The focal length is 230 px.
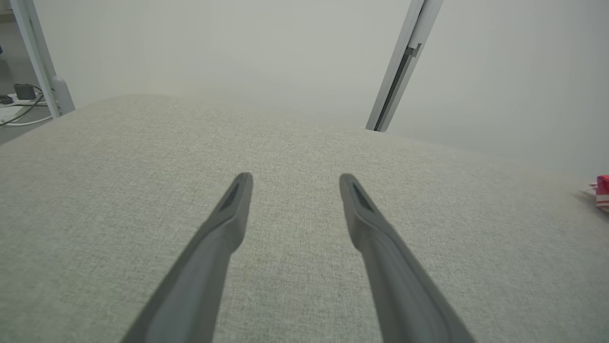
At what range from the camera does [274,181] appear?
0.252 m

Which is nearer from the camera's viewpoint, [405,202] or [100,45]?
[405,202]

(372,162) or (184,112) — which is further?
(184,112)

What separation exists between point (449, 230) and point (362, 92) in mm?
534

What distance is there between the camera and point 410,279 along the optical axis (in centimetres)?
5.9

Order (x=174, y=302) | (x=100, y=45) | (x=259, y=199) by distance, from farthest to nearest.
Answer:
(x=100, y=45) > (x=259, y=199) > (x=174, y=302)

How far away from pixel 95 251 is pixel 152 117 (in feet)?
0.758

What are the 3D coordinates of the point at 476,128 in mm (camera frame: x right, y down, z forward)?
(548, -115, 726)

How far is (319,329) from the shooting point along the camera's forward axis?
0.147 m

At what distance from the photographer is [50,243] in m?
0.160

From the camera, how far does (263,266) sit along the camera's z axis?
6.79 inches

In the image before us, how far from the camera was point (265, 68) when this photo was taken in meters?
0.661

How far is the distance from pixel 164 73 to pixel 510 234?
84.7cm

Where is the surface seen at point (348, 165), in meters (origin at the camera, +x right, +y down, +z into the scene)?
(0.059, 0.001, 0.302)

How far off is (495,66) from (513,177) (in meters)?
0.436

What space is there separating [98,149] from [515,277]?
1.448 feet

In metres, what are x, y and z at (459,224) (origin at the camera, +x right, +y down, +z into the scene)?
(0.166, 0.063, 0.244)

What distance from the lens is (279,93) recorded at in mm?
701

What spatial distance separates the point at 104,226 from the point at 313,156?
22.1 cm

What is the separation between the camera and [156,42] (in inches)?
24.98

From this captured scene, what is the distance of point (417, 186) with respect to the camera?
0.938 feet

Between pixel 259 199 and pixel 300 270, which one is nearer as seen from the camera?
pixel 300 270

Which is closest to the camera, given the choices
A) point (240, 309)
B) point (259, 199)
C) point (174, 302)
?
point (174, 302)
